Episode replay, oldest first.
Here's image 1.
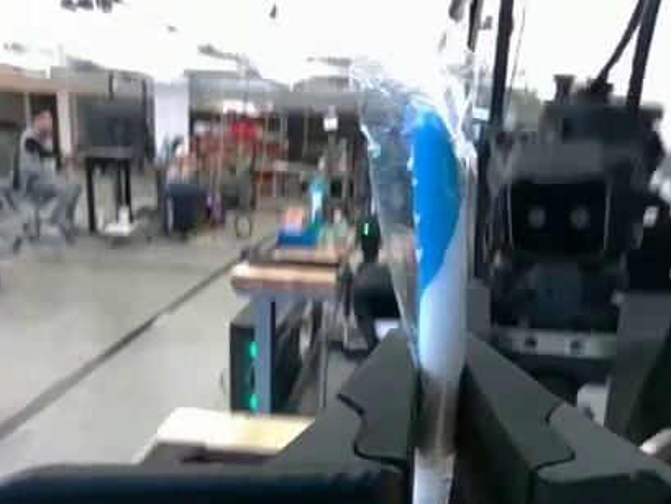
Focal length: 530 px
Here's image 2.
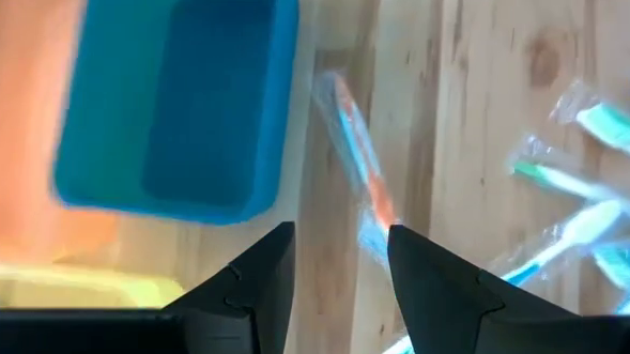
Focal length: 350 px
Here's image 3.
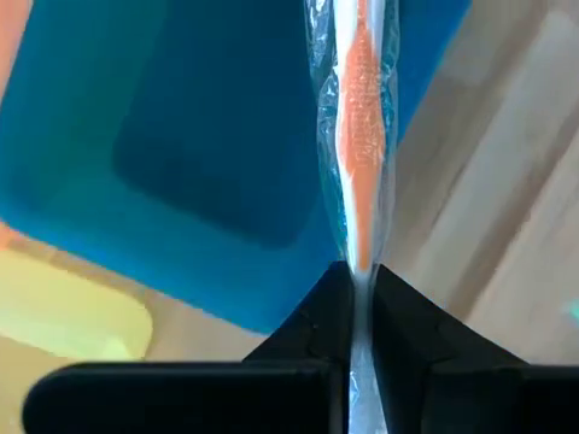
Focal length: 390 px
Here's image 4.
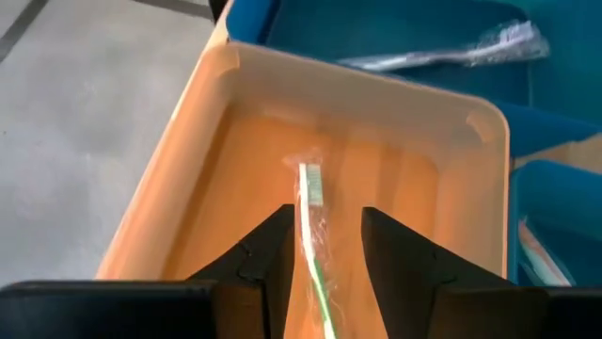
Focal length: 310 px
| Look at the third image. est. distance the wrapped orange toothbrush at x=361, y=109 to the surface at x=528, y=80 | 0.14 m |
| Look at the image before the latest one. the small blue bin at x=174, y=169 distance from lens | 0.20 m |
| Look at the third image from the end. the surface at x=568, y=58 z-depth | 0.22 m |
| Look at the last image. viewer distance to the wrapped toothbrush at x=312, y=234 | 0.20 m |
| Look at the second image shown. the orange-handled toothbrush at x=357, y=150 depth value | 0.24 m |
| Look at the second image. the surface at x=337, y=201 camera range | 0.23 m |
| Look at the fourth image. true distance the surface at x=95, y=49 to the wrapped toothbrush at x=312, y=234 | 1.53 m |
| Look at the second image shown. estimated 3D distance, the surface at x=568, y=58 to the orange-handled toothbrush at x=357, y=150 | 0.15 m |
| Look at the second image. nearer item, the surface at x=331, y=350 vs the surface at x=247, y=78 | The surface at x=331, y=350 |
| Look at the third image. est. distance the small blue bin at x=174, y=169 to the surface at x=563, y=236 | 0.21 m |
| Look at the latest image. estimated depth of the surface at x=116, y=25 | 1.35 m |
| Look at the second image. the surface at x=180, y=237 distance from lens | 0.25 m |
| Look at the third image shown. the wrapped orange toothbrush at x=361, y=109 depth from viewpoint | 0.10 m |
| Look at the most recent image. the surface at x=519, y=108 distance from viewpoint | 0.19 m |
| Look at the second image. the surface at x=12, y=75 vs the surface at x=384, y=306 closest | The surface at x=384, y=306 |
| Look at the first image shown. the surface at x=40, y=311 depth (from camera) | 3.93 m |
